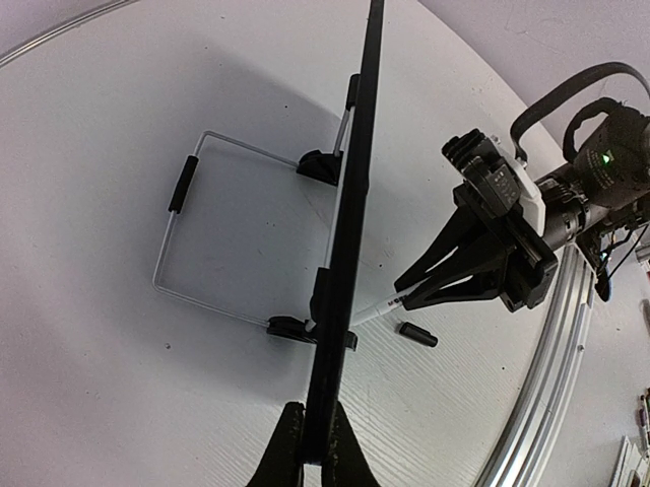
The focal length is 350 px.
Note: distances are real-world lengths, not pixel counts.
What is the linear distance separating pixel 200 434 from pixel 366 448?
141 mm

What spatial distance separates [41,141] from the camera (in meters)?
0.250

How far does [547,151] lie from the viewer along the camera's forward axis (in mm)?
581

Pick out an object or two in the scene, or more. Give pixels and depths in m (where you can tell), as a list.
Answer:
- wire stand (184,185)
- board (350,233): 0.075 m

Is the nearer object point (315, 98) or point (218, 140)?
point (218, 140)

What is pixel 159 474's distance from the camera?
0.200m

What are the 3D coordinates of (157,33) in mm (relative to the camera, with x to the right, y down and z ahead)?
(-193, -248, 342)

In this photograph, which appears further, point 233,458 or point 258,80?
point 258,80

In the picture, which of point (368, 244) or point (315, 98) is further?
point (315, 98)

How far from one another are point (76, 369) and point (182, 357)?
8.7 cm

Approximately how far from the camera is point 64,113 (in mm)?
268

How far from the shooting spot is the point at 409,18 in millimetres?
559

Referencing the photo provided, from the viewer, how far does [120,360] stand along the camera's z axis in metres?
0.221

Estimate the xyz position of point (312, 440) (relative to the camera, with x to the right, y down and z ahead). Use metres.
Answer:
(-0.001, 0.045, 0.067)

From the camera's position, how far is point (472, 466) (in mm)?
288

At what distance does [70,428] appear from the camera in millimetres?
186

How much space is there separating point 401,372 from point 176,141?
0.998 feet

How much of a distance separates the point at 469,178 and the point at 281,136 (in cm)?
22.4
